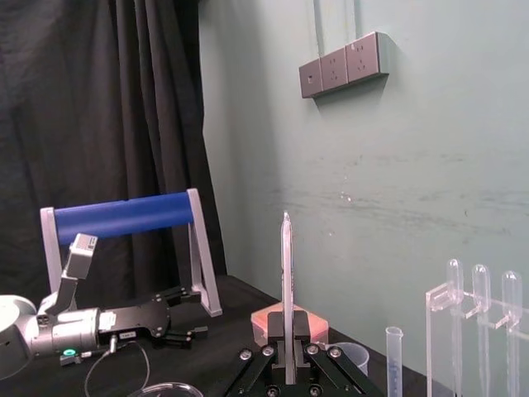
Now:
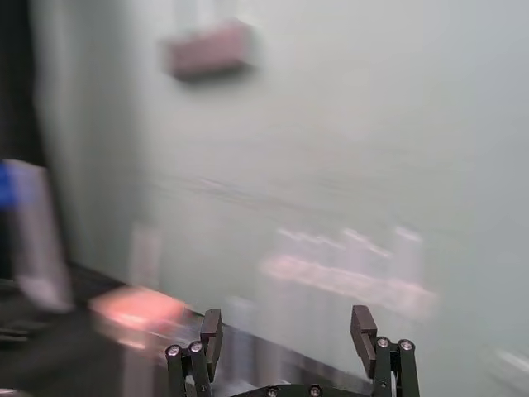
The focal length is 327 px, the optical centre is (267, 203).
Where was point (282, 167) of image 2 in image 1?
[429, 181]
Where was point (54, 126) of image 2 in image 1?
[207, 153]
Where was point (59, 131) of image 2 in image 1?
[211, 156]
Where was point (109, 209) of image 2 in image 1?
[251, 225]
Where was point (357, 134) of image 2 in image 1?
out of view
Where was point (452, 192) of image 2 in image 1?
out of view
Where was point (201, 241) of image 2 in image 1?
[338, 259]
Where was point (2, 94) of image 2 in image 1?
[174, 132]
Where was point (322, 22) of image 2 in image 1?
[478, 14]
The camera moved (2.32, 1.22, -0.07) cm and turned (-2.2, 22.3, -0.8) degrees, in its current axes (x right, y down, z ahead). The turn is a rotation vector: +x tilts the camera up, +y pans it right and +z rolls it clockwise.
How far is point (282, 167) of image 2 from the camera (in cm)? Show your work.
In image 1: (429, 181)
Lens distortion: small
With the camera's turn undone = (429, 181) rotated by (2.2, -22.3, 0.8) degrees = (291, 172)
Parallax in x = 291 - 282 = 9 px, too small to triangulate
Depth by eye ≈ 75.7 cm
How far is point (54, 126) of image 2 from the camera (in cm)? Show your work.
In image 1: (207, 153)
Lens distortion: small
With the camera's turn undone = (207, 153) rotated by (2.2, -22.3, 0.8) degrees = (57, 128)
Parallax in x = 57 - 54 = 3 px, too small to triangulate
Depth by eye ≈ 135.2 cm
